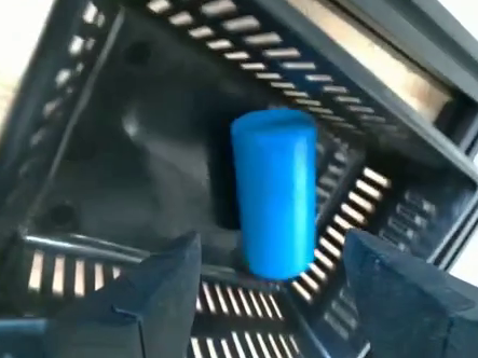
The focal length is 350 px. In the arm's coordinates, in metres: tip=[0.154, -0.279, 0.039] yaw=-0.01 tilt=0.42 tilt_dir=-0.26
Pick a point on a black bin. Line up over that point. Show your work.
Black bin: at (107, 151)
Spot straight below the gripper: (223, 182)
Gap right in the image ≈ -0.043 m
Gap up in the image ≈ 0.022 m
Image right, in the arm's axes = (cos(yaw), sin(yaw)) = (cos(-0.01), sin(-0.01)) = (1.000, -0.010)
Image up, in the arm's axes = (-sin(yaw), cos(yaw)) = (0.010, 1.000)
Move = gap right · image right + gap up · image up = -0.043 · (1.000, -0.010) + 0.022 · (0.010, 1.000) = (-0.043, 0.022) m
Goal = tip + move = (0.154, -0.279) + (-0.043, 0.022) = (0.111, -0.257) m
Distance to move = √((-0.043)² + 0.022²) = 0.048 m
Already lined up (within 0.02 m)? 0.048 ≥ 0.02, so no
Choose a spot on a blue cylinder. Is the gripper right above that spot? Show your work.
Blue cylinder: at (275, 194)
Spot straight below the gripper: (223, 182)
Gap right in the image ≈ 0.013 m
Gap up in the image ≈ 0.002 m
Image right, in the arm's axes = (cos(yaw), sin(yaw)) = (cos(-0.01), sin(-0.01)) = (1.000, -0.010)
Image up, in the arm's axes = (-sin(yaw), cos(yaw)) = (0.010, 1.000)
Move = gap right · image right + gap up · image up = 0.013 · (1.000, -0.010) + 0.002 · (0.010, 1.000) = (0.013, 0.002) m
Goal = tip + move = (0.154, -0.279) + (0.013, 0.002) = (0.167, -0.277) m
Distance to move = √(0.013² + 0.002²) = 0.013 m
Lined up (within 0.02 m)? 0.013 < 0.02, so yes
